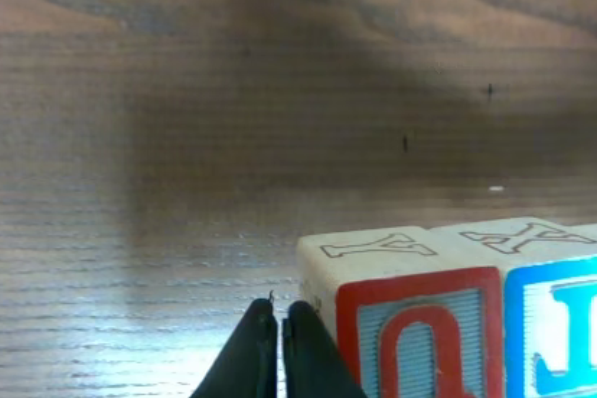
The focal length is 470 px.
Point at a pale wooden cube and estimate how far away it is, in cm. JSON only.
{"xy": [405, 302], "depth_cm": 7.6}
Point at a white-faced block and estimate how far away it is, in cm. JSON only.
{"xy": [573, 274], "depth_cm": 8.1}
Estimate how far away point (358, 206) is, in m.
0.16
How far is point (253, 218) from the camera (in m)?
0.15
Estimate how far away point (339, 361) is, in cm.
6.8
